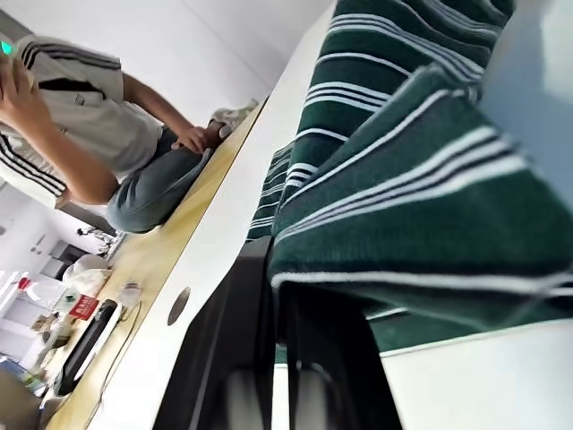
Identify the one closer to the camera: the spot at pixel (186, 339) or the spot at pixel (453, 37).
spot at pixel (186, 339)
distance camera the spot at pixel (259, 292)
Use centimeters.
6.5
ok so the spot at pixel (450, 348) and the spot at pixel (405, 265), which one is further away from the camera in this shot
spot at pixel (450, 348)
